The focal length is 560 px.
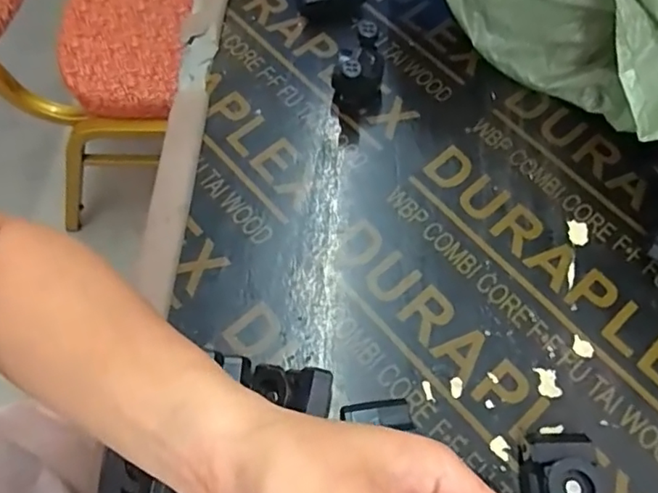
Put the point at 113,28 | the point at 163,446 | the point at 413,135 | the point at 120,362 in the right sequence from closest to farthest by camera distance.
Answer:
the point at 163,446, the point at 120,362, the point at 413,135, the point at 113,28

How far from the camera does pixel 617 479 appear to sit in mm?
356

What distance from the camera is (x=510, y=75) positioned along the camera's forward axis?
17.88 inches

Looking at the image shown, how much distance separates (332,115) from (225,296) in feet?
0.56

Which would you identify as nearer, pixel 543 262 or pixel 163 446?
pixel 163 446

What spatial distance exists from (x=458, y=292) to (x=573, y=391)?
0.10 m

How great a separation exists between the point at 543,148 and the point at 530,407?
0.20 metres

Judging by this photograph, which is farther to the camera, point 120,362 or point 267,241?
point 267,241

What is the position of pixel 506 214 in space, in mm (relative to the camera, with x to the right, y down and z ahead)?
(135, -25, 424)

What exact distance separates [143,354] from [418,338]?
208 millimetres

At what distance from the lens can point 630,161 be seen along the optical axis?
1.451 ft

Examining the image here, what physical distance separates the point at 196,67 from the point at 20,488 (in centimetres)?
33.2

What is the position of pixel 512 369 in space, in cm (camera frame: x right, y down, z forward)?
(12.4, 8.3, 38.0)

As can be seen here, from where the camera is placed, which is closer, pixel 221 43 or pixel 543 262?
pixel 543 262

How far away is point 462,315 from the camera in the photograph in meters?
0.39

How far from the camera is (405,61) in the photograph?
47.6 cm

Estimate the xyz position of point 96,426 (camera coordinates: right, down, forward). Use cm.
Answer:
(-9.8, 7.6, 23.9)

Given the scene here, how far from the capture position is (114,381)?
0.23 metres

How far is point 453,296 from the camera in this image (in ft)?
1.31

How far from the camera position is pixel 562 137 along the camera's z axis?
1.489 feet

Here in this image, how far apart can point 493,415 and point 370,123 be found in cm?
23.9

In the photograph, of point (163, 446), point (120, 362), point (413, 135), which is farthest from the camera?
point (413, 135)

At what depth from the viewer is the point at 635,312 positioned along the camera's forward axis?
397 mm
